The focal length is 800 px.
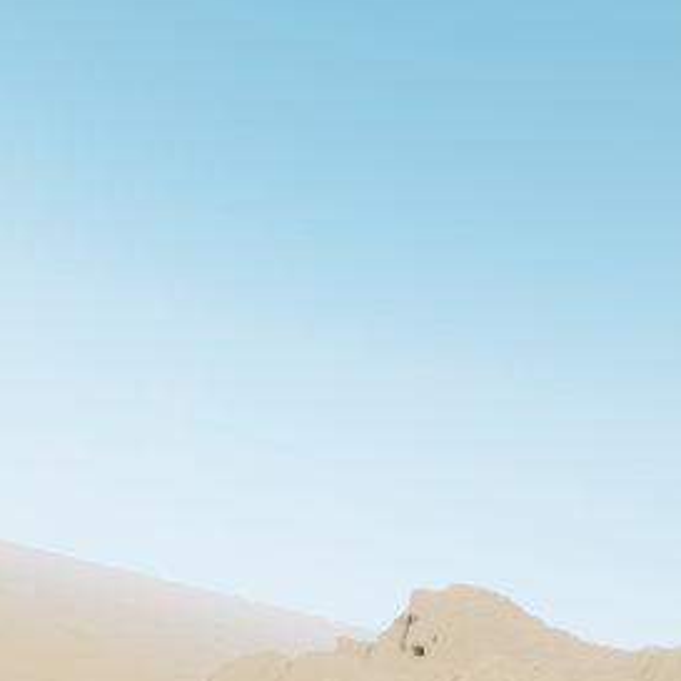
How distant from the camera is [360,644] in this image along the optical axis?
6715 cm

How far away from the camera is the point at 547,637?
57789 millimetres

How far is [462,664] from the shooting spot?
177 feet

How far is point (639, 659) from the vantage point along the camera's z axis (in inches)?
2137

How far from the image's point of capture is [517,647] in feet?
184

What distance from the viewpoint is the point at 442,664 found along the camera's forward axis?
2126 inches
